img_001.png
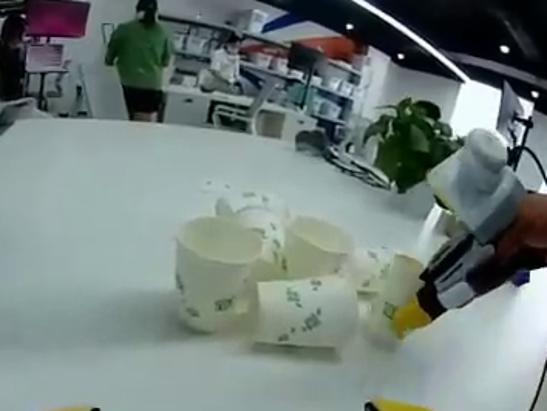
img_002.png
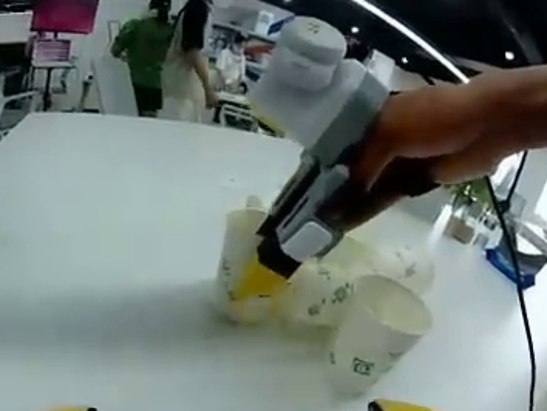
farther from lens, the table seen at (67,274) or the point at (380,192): table seen at (67,274)
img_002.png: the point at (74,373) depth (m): 0.173
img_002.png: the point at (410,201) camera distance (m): 0.929
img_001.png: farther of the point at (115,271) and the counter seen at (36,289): point at (115,271)
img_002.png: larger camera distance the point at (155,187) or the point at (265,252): point at (155,187)
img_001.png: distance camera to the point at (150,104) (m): 2.294
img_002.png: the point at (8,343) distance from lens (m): 0.168
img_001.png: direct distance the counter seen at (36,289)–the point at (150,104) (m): 2.327
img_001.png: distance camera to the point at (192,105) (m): 2.749
